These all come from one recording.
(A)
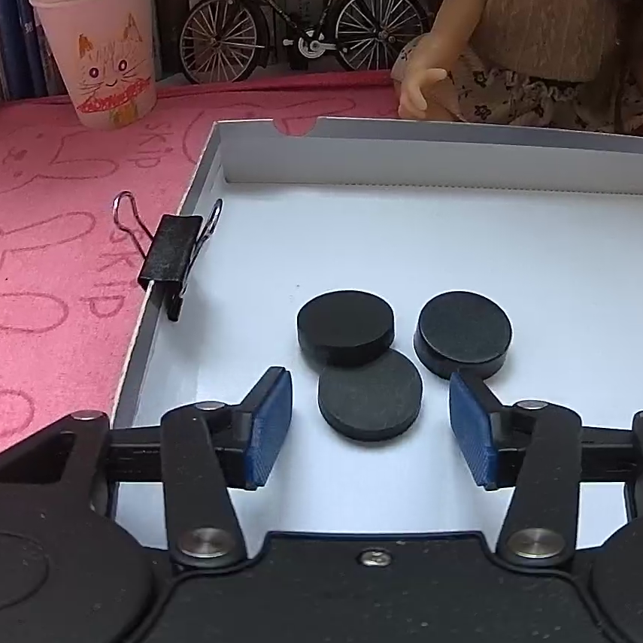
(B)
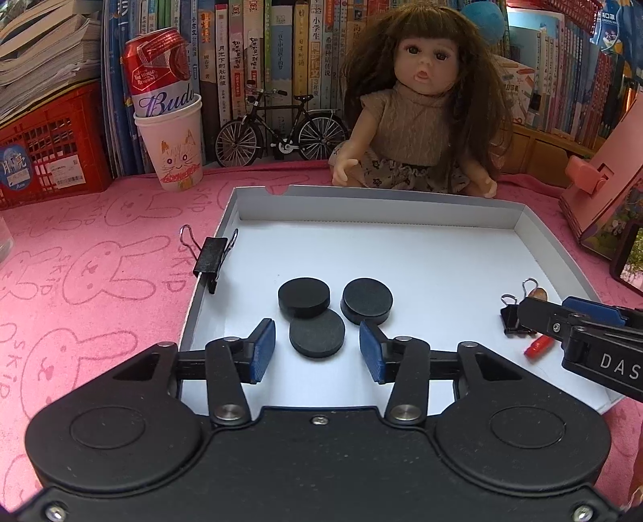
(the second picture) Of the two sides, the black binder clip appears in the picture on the left.
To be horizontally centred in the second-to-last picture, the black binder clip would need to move right.
